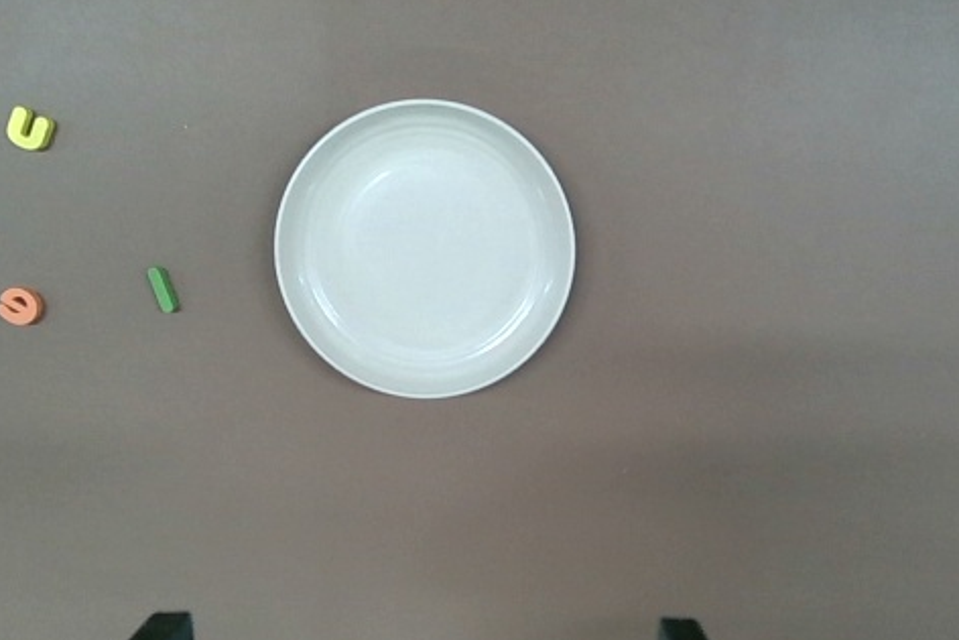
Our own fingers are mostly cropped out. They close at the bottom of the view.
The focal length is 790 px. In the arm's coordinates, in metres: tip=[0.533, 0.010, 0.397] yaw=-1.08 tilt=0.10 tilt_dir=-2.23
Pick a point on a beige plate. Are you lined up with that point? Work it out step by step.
Beige plate: pixel (423, 250)
Where the gripper would land: (439, 315)
Error right in the picture ≈ -0.009 m
Error up in the picture ≈ 0.046 m
Picture right, in the arm's axes = (cos(yaw), sin(yaw)) = (cos(-1.08), sin(-1.08)) = (0.471, -0.882)
Picture up, in the arm's axes = (-sin(yaw), cos(yaw)) = (0.882, 0.471)
Move = error right * picture right + error up * picture up = -0.009 * (0.471, -0.882) + 0.046 * (0.882, 0.471) = (0.036, 0.030) m
Target = tip + move = (0.533, 0.010) + (0.036, 0.030) = (0.569, 0.040) m
Length of the move = sqrt(0.036^2 + 0.030^2) = 0.047 m
Lined up (within 0.02 m)? 0.047 >= 0.02, so no
